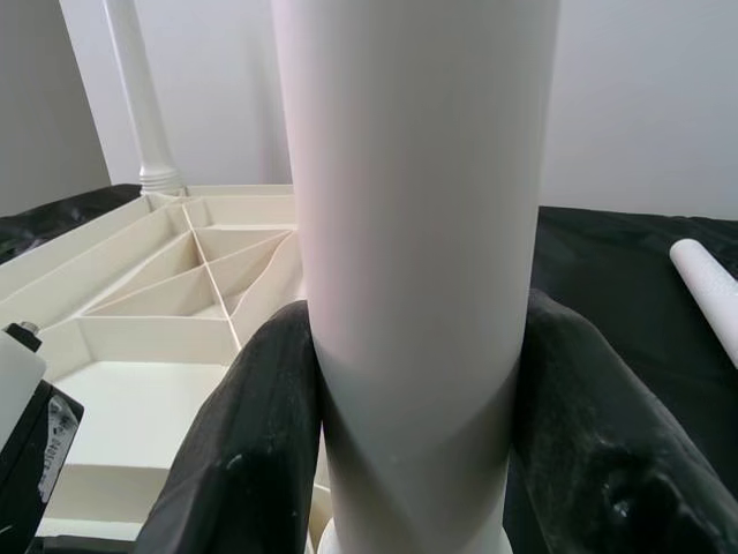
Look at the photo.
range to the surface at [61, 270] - 346mm
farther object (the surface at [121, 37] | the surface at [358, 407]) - the surface at [121, 37]
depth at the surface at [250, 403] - 62mm
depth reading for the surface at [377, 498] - 76mm
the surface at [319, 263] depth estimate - 67mm
